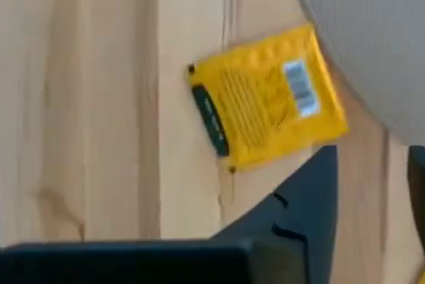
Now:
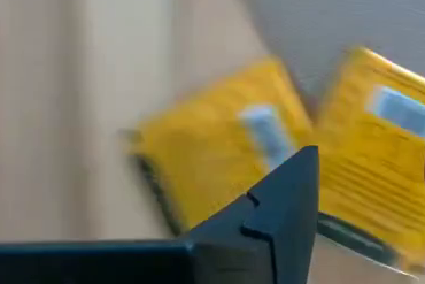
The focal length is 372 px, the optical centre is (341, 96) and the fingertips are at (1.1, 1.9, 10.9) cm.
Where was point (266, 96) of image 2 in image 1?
[302, 53]
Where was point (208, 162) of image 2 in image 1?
[253, 96]
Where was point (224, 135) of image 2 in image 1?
[267, 78]
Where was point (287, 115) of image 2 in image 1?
[315, 70]
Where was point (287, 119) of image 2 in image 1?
[315, 73]
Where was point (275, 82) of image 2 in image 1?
[310, 44]
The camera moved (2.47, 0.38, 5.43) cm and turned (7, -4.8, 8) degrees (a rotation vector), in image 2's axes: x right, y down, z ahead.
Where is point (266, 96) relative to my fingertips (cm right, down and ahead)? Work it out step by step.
Same point in image 1: (302, 53)
Lens distortion: small
Without the rotation = (302, 53) rotated by (-7, 4.8, -8) degrees = (331, 102)
Shift in x = 331 - 266 = 65 px
Pixels from centre = 331 - 341 = -10 px
Depth = (focal length * move right - pixels from centre * move ahead) / shift = (372 * 2.47 - (-10) * 5.43) / 65 = (918.84 - (-54.3)) / 65 = 973.14 / 65 = 15.0 cm
Right of the camera = (x - centre x) * depth / focal length = (266 - 341) * 15.0 / 372 = -3.0 cm
Down from the camera = (y - centre y) * depth / focal length = (96 - 96) * 15.0 / 372 = 0.0 cm
From the fingertips = (right, down, depth) - fingertips = (-3.0, 0.0, 15.0) - (1.1, 1.9, 10.9) = (-4.1, -1.9, 4.1) cm
Would closing now pinch that exact spot? no
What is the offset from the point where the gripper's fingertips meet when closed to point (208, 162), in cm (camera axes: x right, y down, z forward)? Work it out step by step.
Same point in image 1: (253, 96)
Lens distortion: small
Without the rotation = (253, 96) rotated by (-7, 4.8, -8) degrees = (289, 151)
Shift in x = 289 - 208 = 81 px
Pixels from centre = 289 - 341 = -52 px
Depth = (focal length * move right - pixels from centre * move ahead) / shift = (372 * 2.47 - (-52) * 5.43) / 81 = (918.84 - (-282.36)) / 81 = 1201.2 / 81 = 14.8 cm
Right of the camera = (x - centre x) * depth / focal length = (208 - 341) * 14.8 / 372 = -5.3 cm
Down from the camera = (y - centre y) * depth / focal length = (162 - 96) * 14.8 / 372 = 2.6 cm
From the fingertips = (right, down, depth) - fingertips = (-5.3, 2.6, 14.8) - (1.1, 1.9, 10.9) = (-6.4, 0.7, 3.9) cm
Would closing now pinch that exact spot? no
